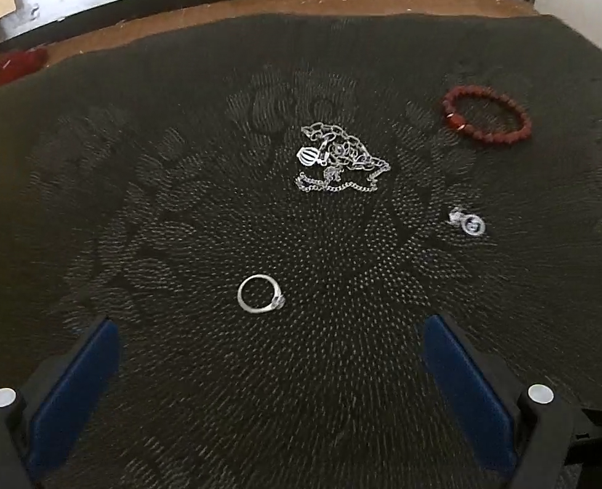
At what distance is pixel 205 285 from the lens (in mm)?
181

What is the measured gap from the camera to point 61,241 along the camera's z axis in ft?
0.638

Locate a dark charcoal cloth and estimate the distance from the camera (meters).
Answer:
[328,427], 0.147 meters

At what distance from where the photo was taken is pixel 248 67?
0.270m

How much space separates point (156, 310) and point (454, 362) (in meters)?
0.139

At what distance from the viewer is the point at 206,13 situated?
1.200 m

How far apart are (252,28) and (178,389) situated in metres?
0.302

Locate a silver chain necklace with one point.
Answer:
(338, 167)

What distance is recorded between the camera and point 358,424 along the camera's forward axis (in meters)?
0.148

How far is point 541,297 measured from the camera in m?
0.172

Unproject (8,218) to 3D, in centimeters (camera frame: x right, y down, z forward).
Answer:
(-20.0, -1.3, 20.3)

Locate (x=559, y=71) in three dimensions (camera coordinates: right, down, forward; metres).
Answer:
(0.257, -0.158, 0.275)

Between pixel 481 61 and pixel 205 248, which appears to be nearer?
pixel 205 248

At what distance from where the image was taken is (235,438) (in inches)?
5.71

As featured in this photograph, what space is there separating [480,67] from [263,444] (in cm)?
31.4

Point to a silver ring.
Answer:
(260,294)

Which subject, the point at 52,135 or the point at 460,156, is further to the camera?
the point at 52,135

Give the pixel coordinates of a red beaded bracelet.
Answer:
(486, 116)

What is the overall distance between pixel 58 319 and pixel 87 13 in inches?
61.08

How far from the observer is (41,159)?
230mm

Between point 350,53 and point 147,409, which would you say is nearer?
point 147,409
